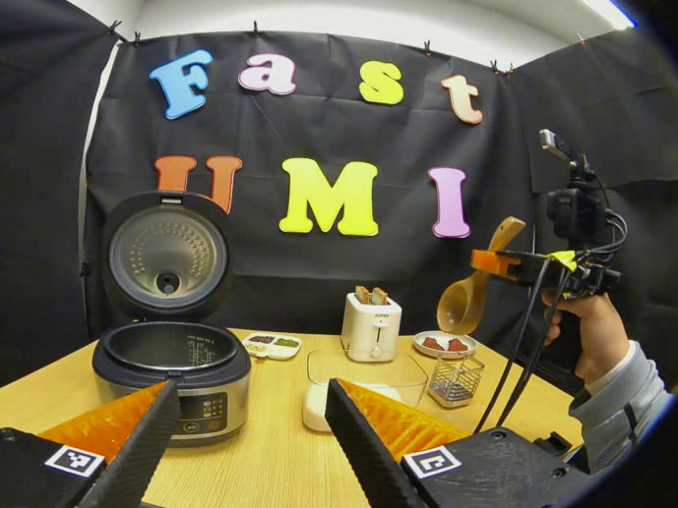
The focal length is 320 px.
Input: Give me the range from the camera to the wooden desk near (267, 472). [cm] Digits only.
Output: 30.8
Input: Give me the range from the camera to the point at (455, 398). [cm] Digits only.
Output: 52.7
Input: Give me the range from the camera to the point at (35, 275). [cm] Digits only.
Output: 65.4
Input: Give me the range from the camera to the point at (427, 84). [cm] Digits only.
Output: 109.3
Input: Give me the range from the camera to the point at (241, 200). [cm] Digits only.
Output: 99.3
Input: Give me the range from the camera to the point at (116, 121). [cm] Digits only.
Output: 85.3
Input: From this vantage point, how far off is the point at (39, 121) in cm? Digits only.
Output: 56.6
